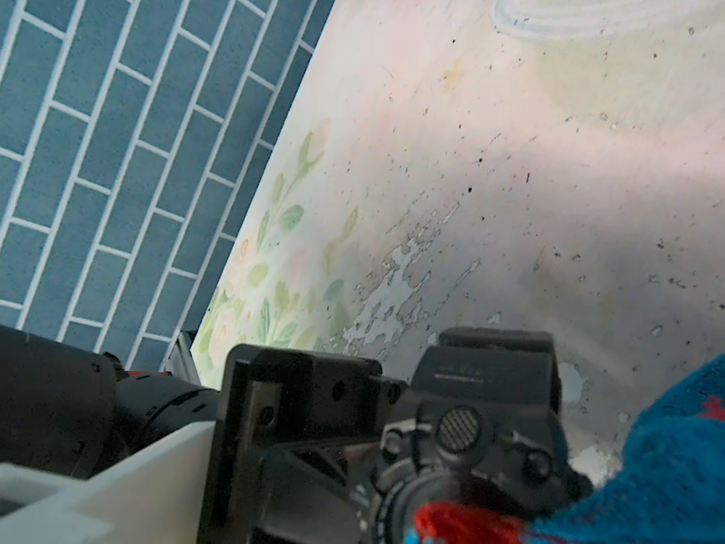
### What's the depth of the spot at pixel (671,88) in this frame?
The estimated depth of the spot at pixel (671,88) from the camera is 215 mm.

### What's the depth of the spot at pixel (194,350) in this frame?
The estimated depth of the spot at pixel (194,350) from the camera is 648 mm.

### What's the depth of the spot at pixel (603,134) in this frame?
The estimated depth of the spot at pixel (603,134) from the camera is 238 mm.

